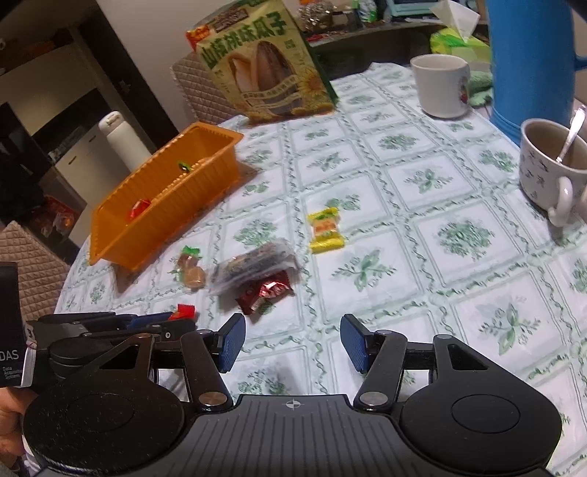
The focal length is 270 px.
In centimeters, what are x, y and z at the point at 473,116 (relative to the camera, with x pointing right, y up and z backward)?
(26.7, 20.3, -30.3)

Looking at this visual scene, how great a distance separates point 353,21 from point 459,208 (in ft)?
3.26

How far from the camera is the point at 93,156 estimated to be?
1988 mm

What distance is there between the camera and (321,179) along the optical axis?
1.065ft

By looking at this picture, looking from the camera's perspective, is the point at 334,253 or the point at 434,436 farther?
the point at 334,253

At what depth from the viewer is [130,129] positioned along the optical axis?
522 millimetres

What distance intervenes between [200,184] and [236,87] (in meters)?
0.23

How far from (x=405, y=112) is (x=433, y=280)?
299mm

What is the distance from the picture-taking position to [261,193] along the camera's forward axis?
352 millimetres

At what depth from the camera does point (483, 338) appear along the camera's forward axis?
0.515 ft

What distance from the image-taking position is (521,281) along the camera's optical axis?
16.5cm

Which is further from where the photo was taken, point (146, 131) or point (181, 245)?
point (146, 131)

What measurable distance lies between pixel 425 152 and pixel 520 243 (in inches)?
6.52

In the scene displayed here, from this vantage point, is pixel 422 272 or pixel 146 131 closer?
pixel 422 272

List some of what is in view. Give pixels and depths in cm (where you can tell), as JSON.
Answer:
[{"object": "blue jug", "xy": [528, 62]}, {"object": "sunflower seed bag", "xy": [264, 62], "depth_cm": 37.4}, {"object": "white cup", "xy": [441, 84], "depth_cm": 27.7}, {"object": "dark red packet", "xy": [264, 292], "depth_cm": 23.8}, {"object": "spoon", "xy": [573, 130]}]

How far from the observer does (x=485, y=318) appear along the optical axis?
6.48 inches

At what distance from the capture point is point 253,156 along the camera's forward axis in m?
0.42

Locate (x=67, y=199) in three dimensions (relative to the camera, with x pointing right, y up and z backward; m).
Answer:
(-1.913, 0.456, -1.699)
